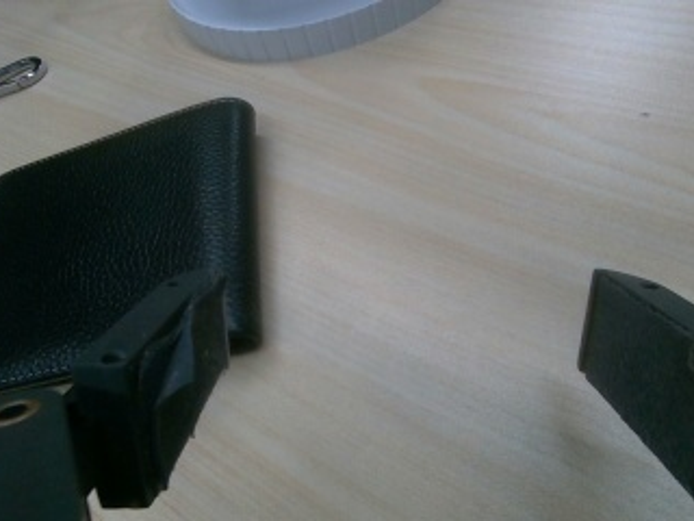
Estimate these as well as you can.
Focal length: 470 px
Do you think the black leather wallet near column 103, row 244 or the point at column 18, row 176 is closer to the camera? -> the black leather wallet near column 103, row 244
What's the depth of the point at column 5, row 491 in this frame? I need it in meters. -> approx. 0.049 m
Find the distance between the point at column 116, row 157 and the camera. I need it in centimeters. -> approx. 18.1 cm
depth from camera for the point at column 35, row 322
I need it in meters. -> approx. 0.150 m
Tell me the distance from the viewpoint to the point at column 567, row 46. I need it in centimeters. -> approx. 18.2 cm
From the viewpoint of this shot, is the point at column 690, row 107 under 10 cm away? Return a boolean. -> false
